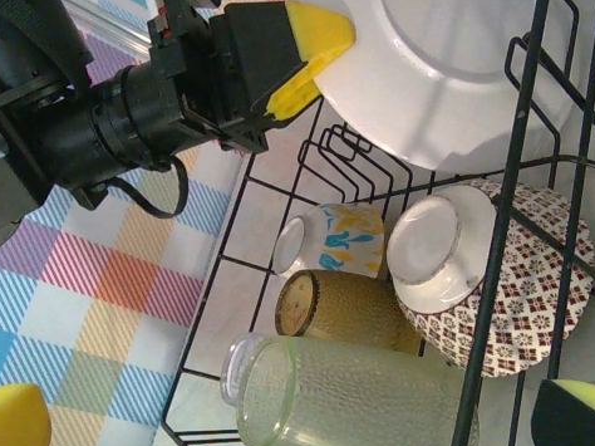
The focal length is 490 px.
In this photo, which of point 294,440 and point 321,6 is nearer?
point 294,440

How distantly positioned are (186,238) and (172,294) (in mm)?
107

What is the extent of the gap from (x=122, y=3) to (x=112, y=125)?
0.68 m

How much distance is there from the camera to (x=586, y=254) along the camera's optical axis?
0.25 metres

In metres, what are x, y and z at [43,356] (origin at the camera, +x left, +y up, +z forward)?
(0.401, -0.210, 0.763)

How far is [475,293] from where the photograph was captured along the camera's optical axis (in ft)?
0.80

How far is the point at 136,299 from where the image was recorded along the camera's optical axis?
0.85 metres

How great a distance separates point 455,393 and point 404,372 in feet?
0.10

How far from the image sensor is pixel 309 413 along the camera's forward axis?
229 mm

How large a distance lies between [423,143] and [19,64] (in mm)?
228

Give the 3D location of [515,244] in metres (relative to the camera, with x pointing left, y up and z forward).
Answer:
(-0.106, -0.010, 0.242)

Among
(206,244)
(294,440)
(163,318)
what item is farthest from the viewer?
(206,244)

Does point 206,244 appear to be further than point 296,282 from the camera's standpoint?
Yes

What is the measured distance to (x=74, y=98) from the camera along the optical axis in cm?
28.6

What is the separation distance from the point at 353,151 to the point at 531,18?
259mm

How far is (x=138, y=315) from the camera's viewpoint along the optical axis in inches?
33.29

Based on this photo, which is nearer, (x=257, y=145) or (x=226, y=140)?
(x=226, y=140)

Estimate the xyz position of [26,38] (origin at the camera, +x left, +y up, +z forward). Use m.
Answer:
(0.144, 0.098, 0.256)

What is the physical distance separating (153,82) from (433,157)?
16.5 centimetres

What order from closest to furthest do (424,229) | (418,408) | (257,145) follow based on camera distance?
(418,408), (424,229), (257,145)

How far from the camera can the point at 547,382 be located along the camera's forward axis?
0.09m

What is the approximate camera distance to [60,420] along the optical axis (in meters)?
0.76

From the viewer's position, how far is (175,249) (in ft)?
2.94
